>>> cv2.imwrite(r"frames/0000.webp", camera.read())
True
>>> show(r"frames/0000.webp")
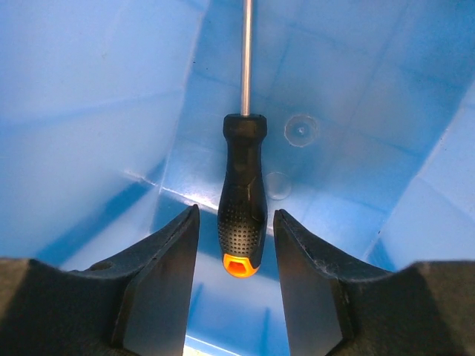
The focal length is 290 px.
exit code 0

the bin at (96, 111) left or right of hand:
left
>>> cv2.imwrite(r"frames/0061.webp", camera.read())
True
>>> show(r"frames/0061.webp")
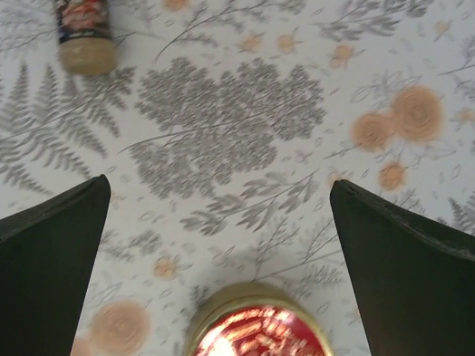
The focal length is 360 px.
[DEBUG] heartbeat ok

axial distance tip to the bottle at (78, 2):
5.4 inches
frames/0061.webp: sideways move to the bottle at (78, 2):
3.7 inches to the left
